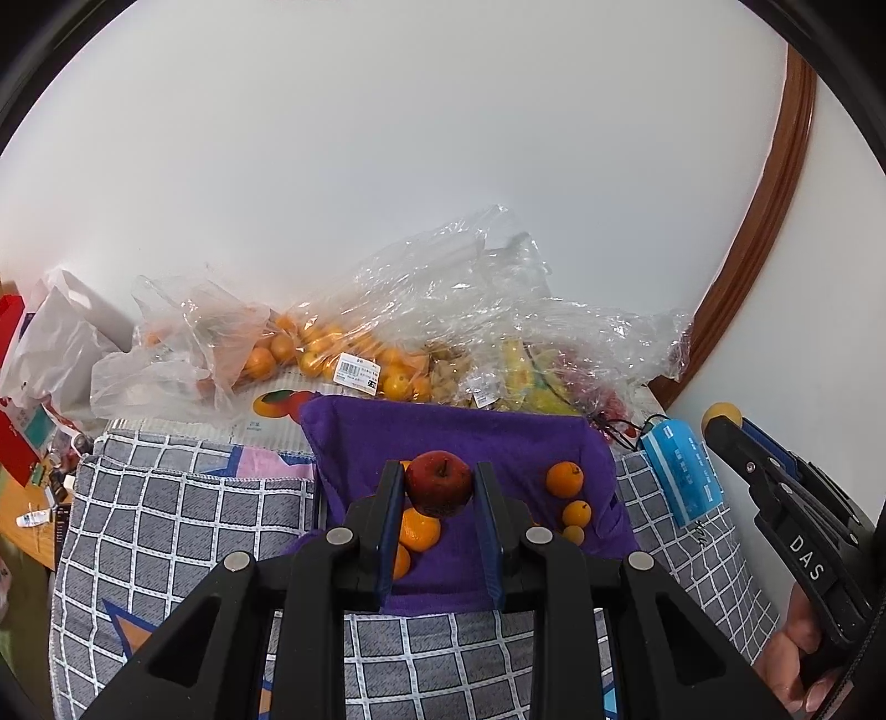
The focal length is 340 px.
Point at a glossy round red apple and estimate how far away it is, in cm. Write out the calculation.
Location: (438, 476)
Edge pixels: (438, 450), (438, 518)
Size in the image = 518 - 450 = 68 px
Actual size ≈ 2.4 cm
Distance = focal length · actual size / size in the image = 340 · 2.4 / 68 = 12.0 cm
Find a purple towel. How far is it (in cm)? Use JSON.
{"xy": [352, 433], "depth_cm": 34.5}
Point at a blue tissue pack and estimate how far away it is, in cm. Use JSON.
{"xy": [678, 458], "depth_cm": 38.3}
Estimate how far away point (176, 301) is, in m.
0.215
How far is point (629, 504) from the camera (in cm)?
38.3
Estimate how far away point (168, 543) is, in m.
0.209
